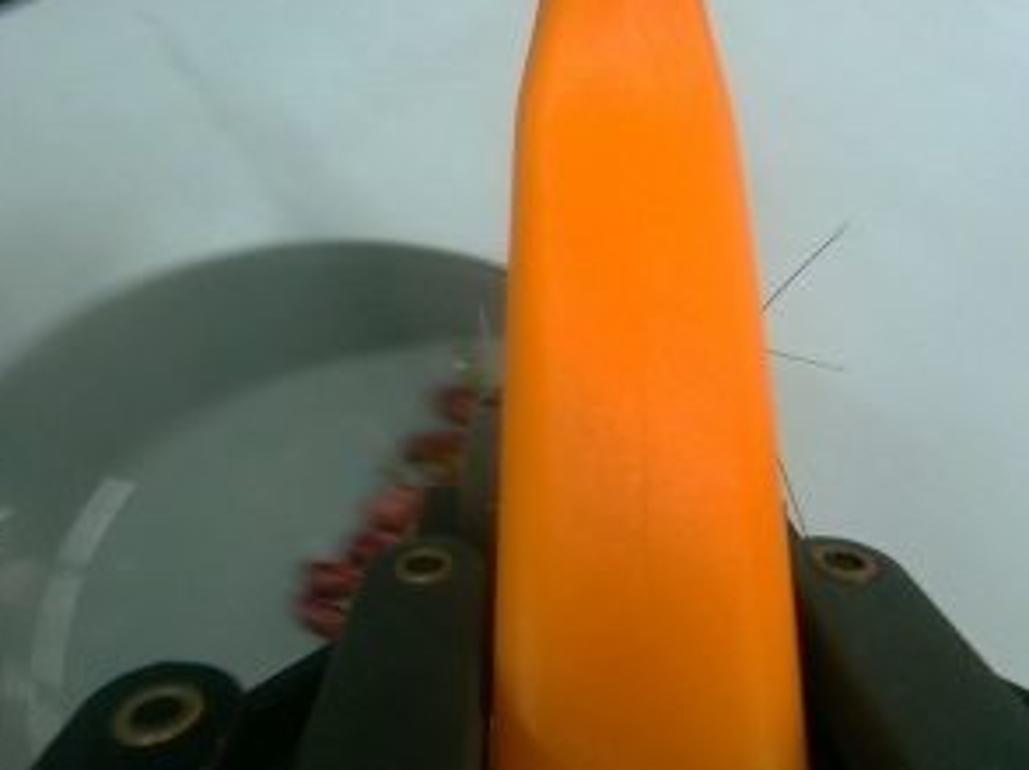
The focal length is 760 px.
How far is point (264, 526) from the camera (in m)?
0.19
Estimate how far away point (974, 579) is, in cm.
16.3
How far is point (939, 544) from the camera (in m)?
0.17
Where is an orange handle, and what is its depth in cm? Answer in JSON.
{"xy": [649, 729], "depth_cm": 6.2}
